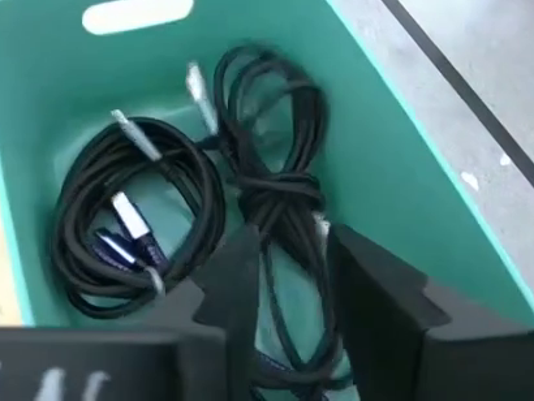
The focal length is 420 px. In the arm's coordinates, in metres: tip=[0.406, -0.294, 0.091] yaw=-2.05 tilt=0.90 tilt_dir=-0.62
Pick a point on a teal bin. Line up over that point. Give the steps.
Teal bin: pixel (395, 167)
Going straight down, the gripper lands at: (239, 313)
Gap right in the image ≈ 0.050 m
Gap up in the image ≈ 0.042 m
Image right, in the arm's axes = (cos(yaw), sin(yaw)) = (cos(-2.05), sin(-2.05)) = (-0.461, -0.887)
Image up, in the arm's axes = (-sin(yaw), cos(yaw)) = (0.887, -0.461)
Move = gap right · image right + gap up · image up = 0.050 · (-0.461, -0.887) + 0.042 · (0.887, -0.461) = (0.014, -0.064) m
New position = tip + move = (0.406, -0.294) + (0.014, -0.064) = (0.420, -0.358) m
Length of the move = √(0.014² + (-0.064)²) = 0.066 m
Lined up already (within 0.02 m)? 0.066 ≥ 0.02, so no
